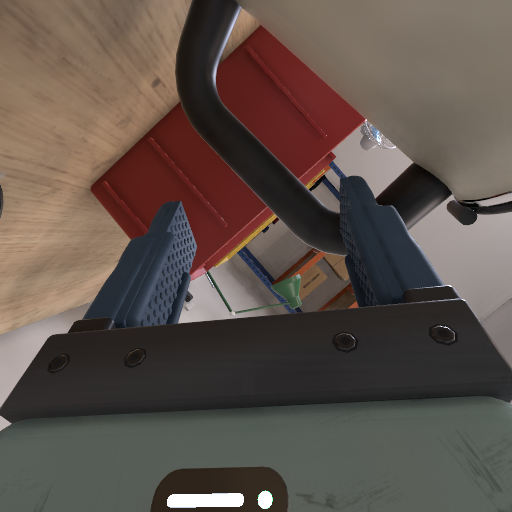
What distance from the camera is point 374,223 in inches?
4.15

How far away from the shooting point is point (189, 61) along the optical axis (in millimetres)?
165

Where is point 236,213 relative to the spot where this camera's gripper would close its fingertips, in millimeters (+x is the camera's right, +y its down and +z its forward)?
(-21, -18, 130)

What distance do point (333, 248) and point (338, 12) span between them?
10.3cm

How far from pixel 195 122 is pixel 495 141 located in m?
0.139

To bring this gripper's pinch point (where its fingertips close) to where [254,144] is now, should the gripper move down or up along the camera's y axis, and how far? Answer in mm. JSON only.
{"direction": "up", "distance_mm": 42}

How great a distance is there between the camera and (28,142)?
19.9 centimetres

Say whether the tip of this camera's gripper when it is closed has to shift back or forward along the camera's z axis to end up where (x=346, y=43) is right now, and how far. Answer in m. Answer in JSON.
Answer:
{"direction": "back", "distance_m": 0.038}

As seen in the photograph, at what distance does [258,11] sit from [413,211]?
0.116m

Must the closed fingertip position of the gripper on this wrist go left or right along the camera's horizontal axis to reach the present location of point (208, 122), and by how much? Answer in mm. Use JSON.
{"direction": "left", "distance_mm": 29}

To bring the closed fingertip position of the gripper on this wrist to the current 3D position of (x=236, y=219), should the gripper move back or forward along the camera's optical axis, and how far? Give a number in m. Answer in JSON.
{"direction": "forward", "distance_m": 0.130}

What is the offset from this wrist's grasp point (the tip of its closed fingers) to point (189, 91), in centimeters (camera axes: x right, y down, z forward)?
(-3.9, -6.9, 1.8)

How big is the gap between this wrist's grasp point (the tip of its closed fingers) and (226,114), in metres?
0.065

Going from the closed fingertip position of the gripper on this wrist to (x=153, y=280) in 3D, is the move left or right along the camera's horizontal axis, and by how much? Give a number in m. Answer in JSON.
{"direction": "left", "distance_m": 0.038}

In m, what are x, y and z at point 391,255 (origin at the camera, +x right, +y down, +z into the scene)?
(0.040, 0.000, 0.091)

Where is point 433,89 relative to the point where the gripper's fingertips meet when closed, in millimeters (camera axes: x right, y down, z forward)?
(57, -36, -47)

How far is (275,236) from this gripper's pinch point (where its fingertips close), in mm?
2475

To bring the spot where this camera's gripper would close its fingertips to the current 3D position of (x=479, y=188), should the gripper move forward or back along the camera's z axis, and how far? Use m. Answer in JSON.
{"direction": "back", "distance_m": 0.027}

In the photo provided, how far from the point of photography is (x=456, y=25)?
0.297 ft

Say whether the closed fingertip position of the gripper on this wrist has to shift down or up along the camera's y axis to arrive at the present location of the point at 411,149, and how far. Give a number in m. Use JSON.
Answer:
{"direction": "up", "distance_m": 0.027}
